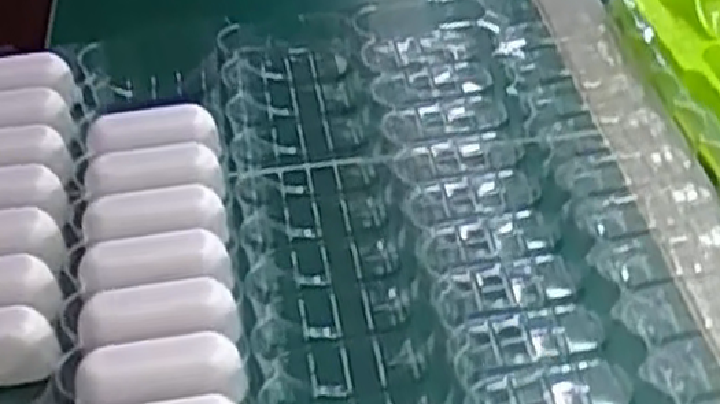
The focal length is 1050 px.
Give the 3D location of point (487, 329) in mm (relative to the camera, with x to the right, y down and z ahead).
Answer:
(53, 53, 436)

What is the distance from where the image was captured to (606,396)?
0.410 meters

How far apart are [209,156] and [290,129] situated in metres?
0.063

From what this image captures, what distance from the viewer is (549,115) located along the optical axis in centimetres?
54.0

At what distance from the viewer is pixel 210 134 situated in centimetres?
50.7

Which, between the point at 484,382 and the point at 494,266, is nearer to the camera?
the point at 484,382

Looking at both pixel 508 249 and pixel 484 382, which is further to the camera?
pixel 508 249

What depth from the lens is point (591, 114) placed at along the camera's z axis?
54.1cm

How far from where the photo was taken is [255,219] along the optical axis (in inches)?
18.67

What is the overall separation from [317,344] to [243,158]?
0.388 feet

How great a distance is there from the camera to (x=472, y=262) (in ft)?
1.520

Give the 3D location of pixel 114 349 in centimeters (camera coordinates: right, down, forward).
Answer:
(-9.5, 5.8, 40.9)

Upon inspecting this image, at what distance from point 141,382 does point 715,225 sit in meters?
0.261

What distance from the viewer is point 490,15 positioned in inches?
22.34

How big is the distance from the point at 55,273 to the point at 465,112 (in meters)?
0.222

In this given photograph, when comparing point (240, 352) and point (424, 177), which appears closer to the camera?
point (240, 352)

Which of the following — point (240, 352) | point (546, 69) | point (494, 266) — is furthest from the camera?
point (546, 69)

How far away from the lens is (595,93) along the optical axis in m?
0.553

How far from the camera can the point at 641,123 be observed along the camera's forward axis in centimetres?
53.2

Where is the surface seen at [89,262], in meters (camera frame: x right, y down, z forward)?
(-0.114, 0.026, 0.446)

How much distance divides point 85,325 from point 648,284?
0.772ft

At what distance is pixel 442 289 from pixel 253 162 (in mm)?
123

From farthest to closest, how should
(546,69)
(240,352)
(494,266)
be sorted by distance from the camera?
1. (546,69)
2. (494,266)
3. (240,352)
